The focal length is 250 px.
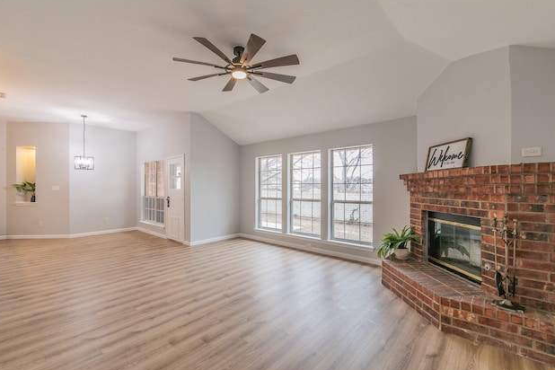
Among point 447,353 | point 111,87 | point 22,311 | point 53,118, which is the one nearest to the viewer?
point 447,353

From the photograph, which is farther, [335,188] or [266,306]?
[335,188]

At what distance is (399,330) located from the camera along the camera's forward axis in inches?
95.6

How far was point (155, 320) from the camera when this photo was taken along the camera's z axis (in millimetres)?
2565

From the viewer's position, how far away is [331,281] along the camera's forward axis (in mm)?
3645

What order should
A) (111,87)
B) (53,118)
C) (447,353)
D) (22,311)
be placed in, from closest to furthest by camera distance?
(447,353) → (22,311) → (111,87) → (53,118)

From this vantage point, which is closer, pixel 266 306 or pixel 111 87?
pixel 266 306

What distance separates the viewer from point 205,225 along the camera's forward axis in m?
5.93

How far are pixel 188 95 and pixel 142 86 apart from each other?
0.75 m

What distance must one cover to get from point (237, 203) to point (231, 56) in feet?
13.7

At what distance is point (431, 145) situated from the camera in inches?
133

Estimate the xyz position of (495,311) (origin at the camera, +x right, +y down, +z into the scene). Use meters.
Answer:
(1.92, 1.11, 2.24)

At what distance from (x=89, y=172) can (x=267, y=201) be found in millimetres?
5050

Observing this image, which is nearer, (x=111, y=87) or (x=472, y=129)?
(x=472, y=129)

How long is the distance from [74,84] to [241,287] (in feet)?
13.6

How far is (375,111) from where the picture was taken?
4.22 meters

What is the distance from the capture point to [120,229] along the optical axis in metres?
7.49

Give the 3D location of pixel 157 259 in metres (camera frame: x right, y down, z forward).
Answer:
(-2.21, 1.38, 4.63)

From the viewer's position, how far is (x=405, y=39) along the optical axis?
2.79 meters

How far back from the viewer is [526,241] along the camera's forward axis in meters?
2.31

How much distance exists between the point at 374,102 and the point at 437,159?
1370mm

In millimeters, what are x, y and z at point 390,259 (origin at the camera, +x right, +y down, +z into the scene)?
(1591, 1048, 3592)

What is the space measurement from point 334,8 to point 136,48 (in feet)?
7.45
